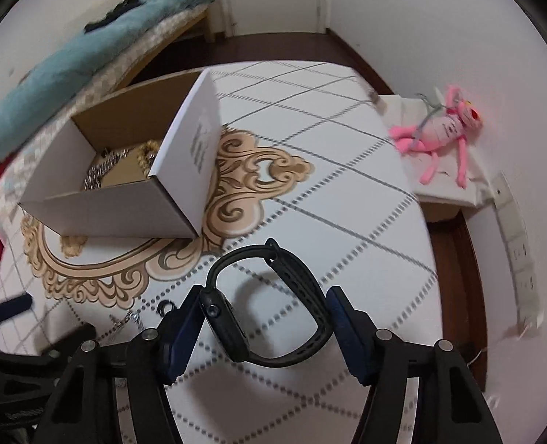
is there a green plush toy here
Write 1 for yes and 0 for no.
0

Figure out whether the spot at pixel x=114, y=211 or the spot at pixel x=113, y=166 is nearer the camera.
spot at pixel x=114, y=211

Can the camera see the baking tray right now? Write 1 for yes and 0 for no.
0

